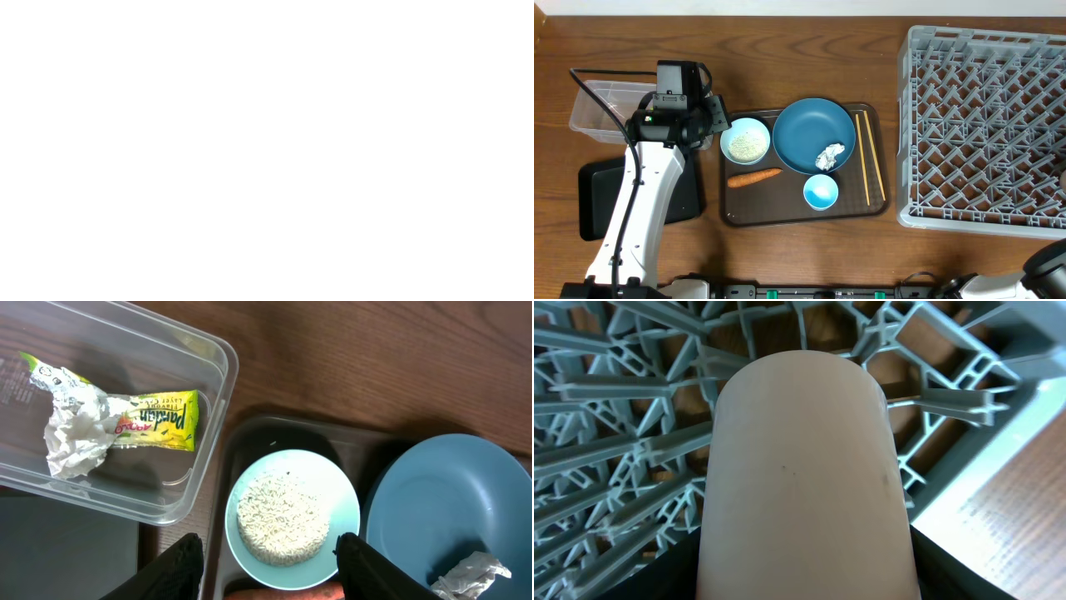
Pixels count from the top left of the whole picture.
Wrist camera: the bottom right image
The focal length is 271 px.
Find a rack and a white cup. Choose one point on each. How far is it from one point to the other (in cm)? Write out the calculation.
Rack: pixel (617, 425), depth ≈ 21.0 cm
White cup: pixel (800, 467), depth ≈ 7.1 cm
Difference across the image ≈ 14.4 cm
Depth difference = 21.0 - 7.1 = 13.9 cm
Distance = sqrt(difference across the image^2 + depth difference^2) = sqrt(14.4^2 + 13.9^2) = 20.0 cm
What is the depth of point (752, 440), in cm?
7.7
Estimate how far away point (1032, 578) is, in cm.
20.5
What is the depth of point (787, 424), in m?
0.076
